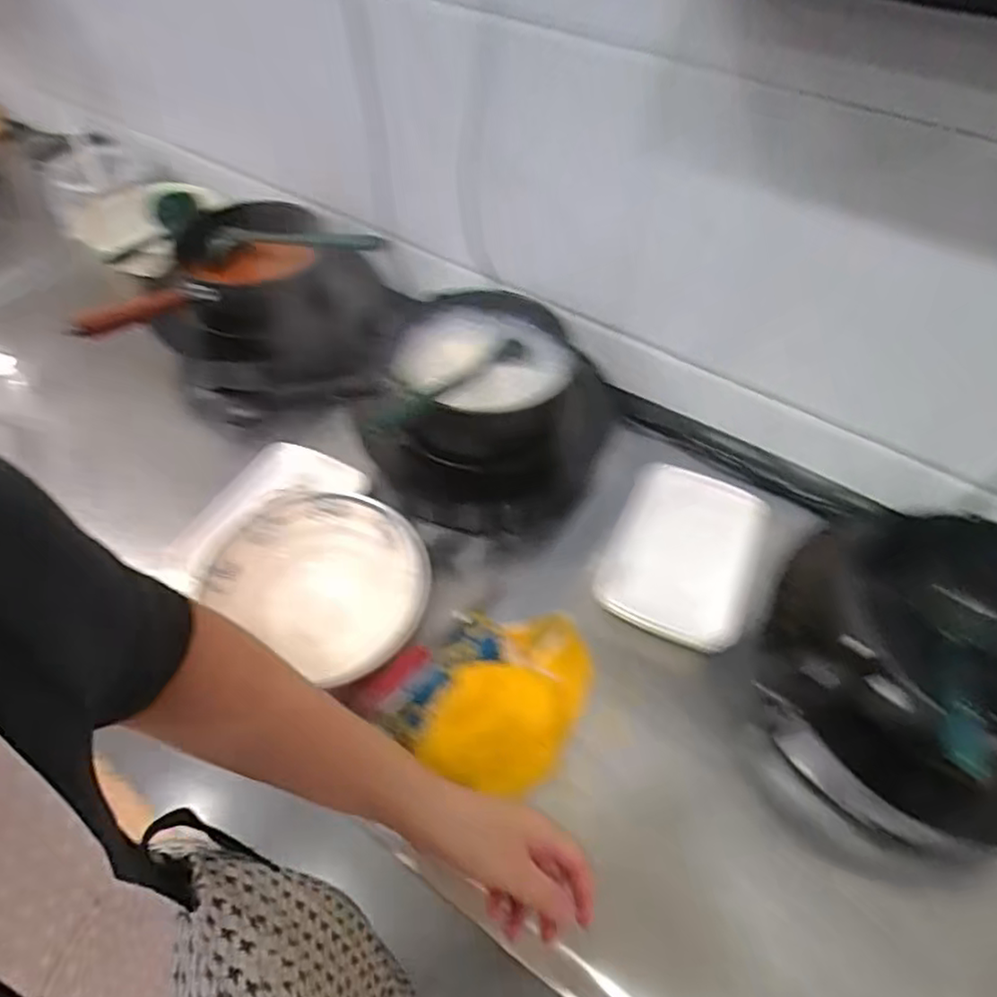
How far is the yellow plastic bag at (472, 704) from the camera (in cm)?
61.8
